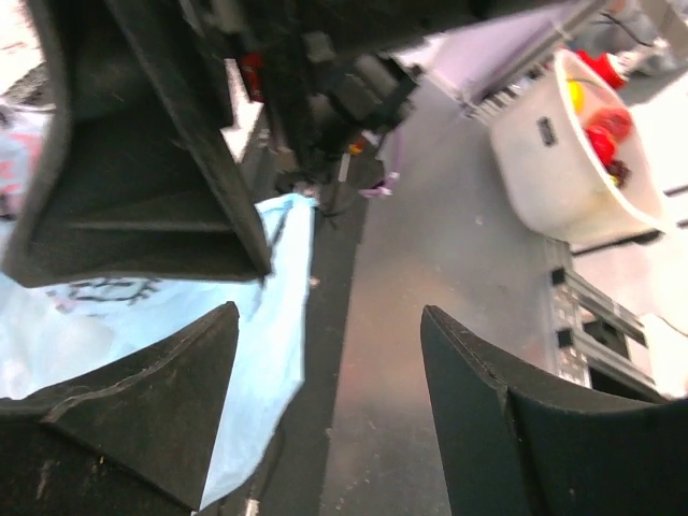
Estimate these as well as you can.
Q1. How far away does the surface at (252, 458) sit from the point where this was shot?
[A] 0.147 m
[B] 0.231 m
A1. B

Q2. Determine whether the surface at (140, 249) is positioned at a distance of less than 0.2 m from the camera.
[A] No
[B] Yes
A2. B

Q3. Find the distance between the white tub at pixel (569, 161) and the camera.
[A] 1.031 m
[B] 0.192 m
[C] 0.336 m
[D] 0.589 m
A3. D

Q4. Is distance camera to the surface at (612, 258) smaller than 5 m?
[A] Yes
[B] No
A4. A

